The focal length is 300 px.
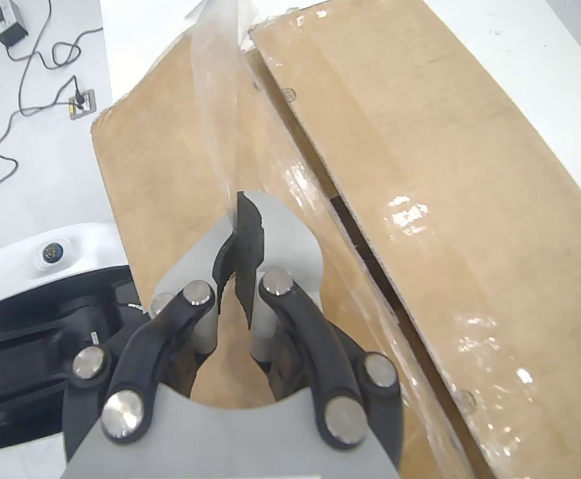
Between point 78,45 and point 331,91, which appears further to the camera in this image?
point 78,45

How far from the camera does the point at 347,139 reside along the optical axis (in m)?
0.172

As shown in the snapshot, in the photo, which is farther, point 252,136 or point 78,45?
point 78,45

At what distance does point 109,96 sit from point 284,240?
51.13 inches

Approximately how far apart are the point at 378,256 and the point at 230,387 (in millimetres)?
98

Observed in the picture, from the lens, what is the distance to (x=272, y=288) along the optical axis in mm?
85

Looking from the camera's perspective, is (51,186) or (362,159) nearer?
(362,159)

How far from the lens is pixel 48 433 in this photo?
1.768 ft

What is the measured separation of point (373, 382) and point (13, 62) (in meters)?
1.820

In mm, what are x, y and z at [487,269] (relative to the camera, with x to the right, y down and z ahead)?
(96, 15, 158)

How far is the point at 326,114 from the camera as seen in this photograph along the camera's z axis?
17.5 centimetres

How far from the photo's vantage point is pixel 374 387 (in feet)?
0.238

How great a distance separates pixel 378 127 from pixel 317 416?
0.510 feet

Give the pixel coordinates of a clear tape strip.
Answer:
(218, 104)

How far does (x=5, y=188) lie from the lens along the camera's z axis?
37.81 inches

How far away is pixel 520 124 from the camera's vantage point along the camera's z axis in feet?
0.565

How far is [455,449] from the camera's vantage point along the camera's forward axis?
5.71 inches

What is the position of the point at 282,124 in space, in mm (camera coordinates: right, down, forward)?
(-6, -67, 170)
